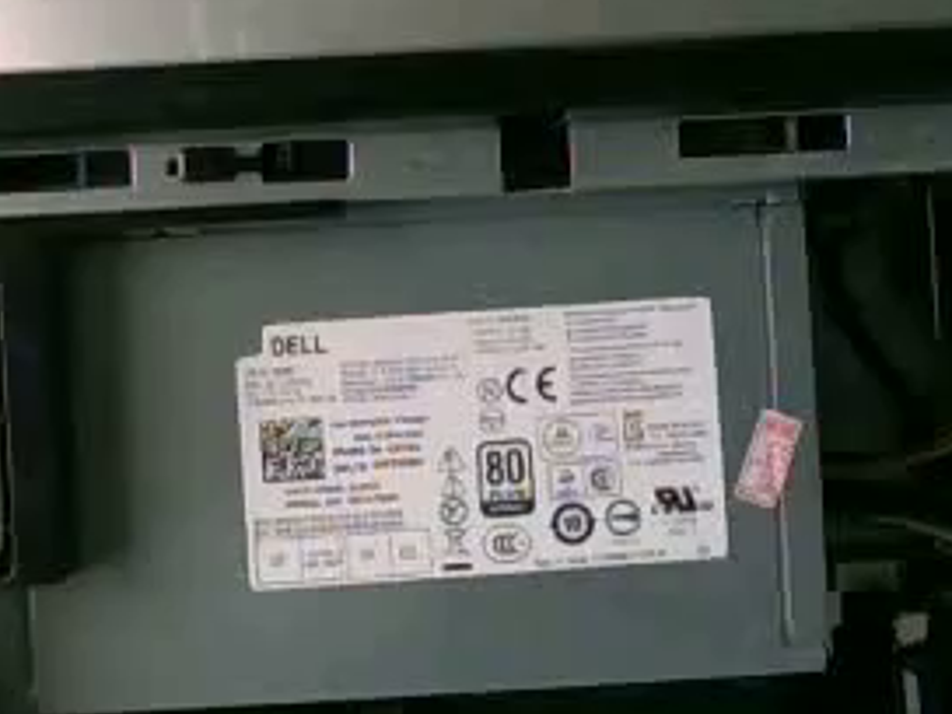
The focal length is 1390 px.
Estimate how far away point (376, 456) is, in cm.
22.5
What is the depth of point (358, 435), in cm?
22.5
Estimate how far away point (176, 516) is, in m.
0.22
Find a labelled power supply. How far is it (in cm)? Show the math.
Location: (432, 446)
Edge pixels: (16, 467), (753, 428)
Size in the image = √((753 - 16)² + (467 - 428)²) = 738 px
True size ≈ 11.7 cm
Distance from the camera = focal length × true size / size in the image = 1390 × 11.7 / 738 = 22.0 cm
